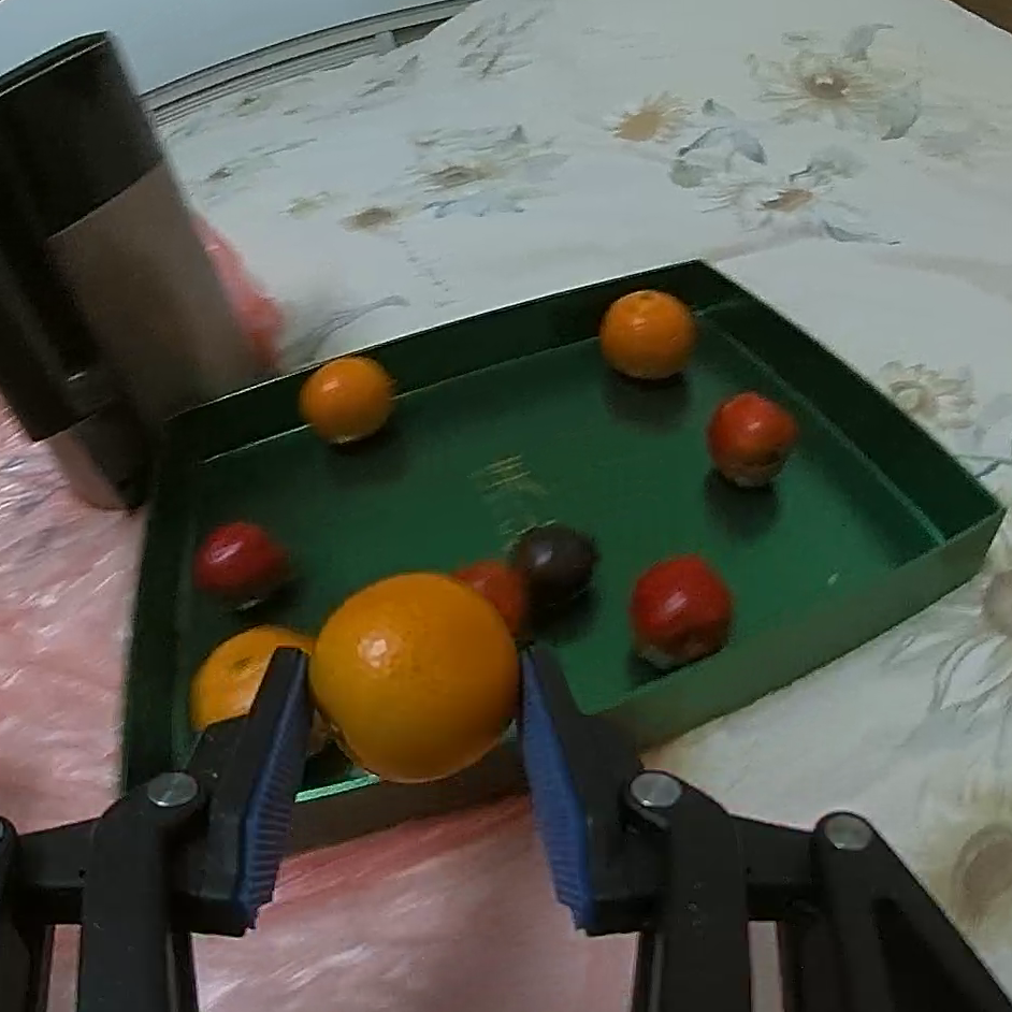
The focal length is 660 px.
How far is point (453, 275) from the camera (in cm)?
40.2
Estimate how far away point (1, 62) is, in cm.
140.2
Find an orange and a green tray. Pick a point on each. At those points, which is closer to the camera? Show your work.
Orange: at (416, 665), depth ≈ 10.3 cm
Green tray: at (511, 428), depth ≈ 29.8 cm
Depths: 10.3 < 29.8
Answer: orange
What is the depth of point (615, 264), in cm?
37.4
